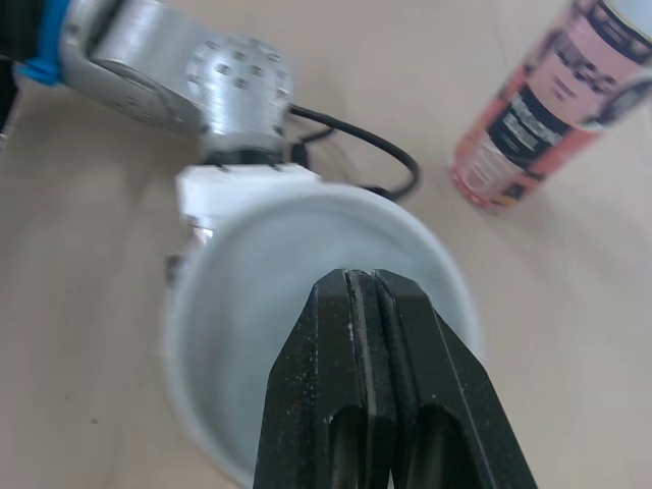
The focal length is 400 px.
**In this picture, how far from the camera is pixel (368, 158) in centimeters?**
28.8

**Pixel (213, 125) is how far from the camera in centimeters?**
19.2

**please estimate depth for pixel (426, 325)
Give it in centimeters.**
6.8

**Between pixel (368, 158) and pixel (441, 175), what's the distance in centimeters?**
5.7

**Can you tell if pixel (102, 38) is closer to the camera than pixel (441, 175)?**
yes

**Pixel (390, 220) — depth in centimeters?**
10.4

**I want to know how far pixel (111, 460) is from the camera. Give it in centimeters.**
18.2

**distance pixel (426, 325) and pixel (102, 38)
Give it in centimeters.**
20.3

